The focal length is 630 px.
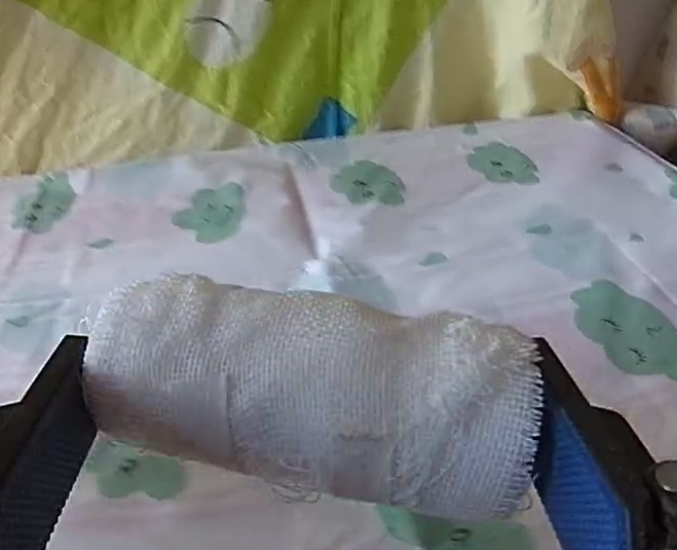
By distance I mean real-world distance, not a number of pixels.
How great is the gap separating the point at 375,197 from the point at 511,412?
28.3 cm

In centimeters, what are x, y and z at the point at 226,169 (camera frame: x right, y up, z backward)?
(-7.5, 7.0, -41.4)

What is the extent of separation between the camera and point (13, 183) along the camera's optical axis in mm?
408

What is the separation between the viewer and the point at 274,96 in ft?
1.412

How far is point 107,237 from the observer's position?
1.146ft

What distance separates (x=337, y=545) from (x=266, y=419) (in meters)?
0.104

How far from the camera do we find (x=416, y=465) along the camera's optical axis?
0.317ft

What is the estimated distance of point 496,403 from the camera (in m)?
0.096

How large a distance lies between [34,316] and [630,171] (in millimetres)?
361

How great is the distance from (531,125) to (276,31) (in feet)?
0.656

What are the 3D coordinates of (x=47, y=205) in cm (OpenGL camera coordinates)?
(-19.3, 4.2, -38.7)

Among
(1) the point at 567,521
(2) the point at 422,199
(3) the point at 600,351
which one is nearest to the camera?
(1) the point at 567,521

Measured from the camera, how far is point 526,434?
9.5cm

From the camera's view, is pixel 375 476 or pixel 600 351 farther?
pixel 600 351

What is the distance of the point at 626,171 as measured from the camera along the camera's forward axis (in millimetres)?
376

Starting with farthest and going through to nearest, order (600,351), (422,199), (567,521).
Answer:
1. (422,199)
2. (600,351)
3. (567,521)

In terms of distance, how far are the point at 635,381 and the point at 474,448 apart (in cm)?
16.8

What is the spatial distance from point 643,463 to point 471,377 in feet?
0.101

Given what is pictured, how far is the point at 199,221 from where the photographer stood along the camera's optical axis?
36.0 cm

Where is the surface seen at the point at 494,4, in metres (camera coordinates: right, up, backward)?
(0.114, 0.188, -0.410)

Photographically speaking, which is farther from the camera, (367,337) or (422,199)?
(422,199)

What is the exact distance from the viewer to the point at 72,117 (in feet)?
1.360

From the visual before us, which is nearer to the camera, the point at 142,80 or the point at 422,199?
the point at 422,199
